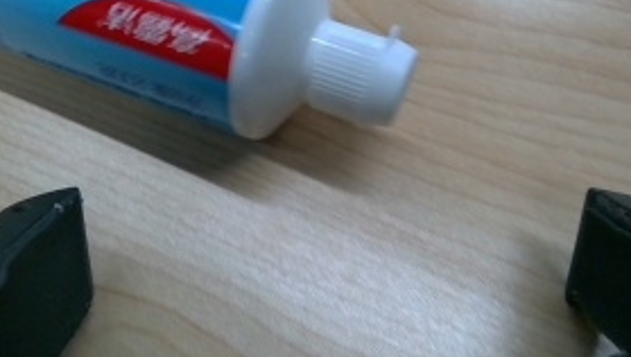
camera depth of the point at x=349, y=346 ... 4 in.
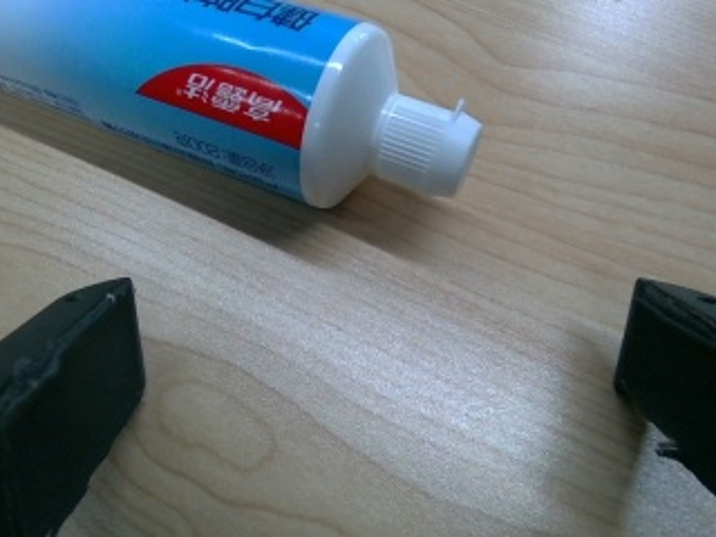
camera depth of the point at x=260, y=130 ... 4 in.
